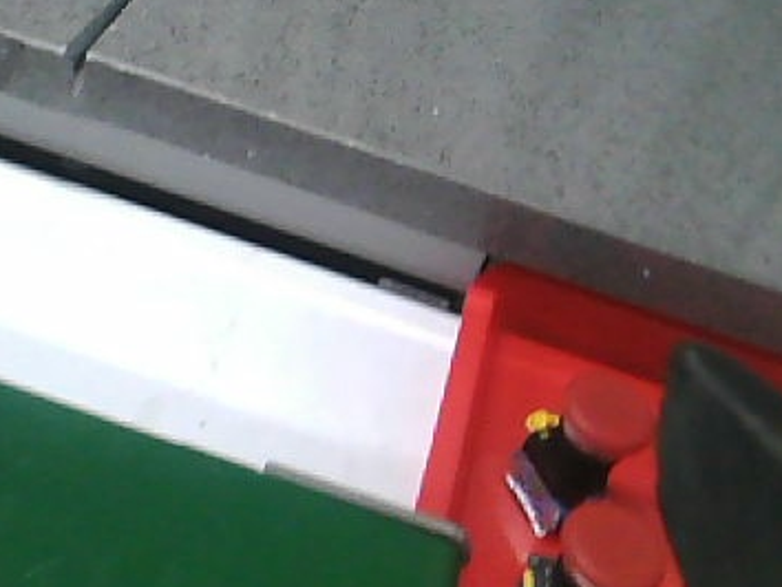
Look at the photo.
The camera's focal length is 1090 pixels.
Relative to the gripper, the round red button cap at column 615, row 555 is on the right.
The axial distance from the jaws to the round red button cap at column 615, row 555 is 21.8 centimeters.
